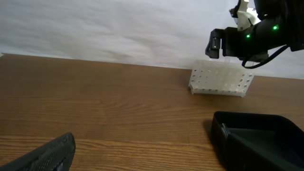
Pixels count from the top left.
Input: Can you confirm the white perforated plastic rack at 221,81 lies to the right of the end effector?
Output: yes
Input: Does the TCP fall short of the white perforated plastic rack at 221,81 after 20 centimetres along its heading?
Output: yes
